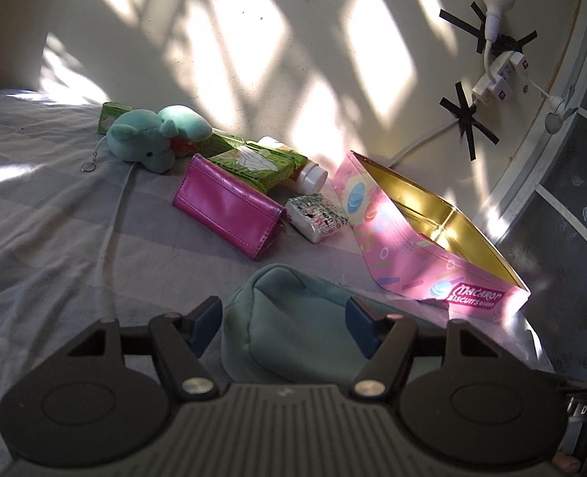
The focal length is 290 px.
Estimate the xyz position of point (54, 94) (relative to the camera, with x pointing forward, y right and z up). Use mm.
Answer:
(327, -409, 249)

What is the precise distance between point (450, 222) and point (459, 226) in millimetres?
33

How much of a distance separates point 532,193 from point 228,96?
78.1 cm

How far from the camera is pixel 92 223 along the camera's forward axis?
7.40 inches

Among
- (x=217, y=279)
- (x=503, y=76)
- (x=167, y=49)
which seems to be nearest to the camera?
(x=217, y=279)

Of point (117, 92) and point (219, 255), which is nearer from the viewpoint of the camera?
point (219, 255)

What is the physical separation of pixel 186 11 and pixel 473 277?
54.0cm

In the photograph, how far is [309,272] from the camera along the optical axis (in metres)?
0.270

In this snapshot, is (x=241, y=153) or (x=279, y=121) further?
(x=279, y=121)

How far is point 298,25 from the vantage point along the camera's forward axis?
367mm

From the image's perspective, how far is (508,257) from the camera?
64.1 cm

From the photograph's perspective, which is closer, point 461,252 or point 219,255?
point 219,255

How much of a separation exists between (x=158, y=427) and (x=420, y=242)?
0.278 m

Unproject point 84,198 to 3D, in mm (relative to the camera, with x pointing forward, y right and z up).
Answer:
(202, -179, 34)

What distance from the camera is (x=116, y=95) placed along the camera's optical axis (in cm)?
37.2

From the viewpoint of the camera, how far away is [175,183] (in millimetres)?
286

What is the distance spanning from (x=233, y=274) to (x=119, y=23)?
0.429 m

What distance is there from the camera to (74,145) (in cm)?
25.2

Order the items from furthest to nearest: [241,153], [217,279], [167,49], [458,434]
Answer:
[167,49]
[241,153]
[217,279]
[458,434]

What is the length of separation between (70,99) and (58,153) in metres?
0.222

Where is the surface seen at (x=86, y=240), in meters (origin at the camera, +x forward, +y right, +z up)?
(0.174, -0.151, -0.002)

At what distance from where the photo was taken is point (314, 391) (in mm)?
58

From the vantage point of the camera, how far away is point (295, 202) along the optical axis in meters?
0.317
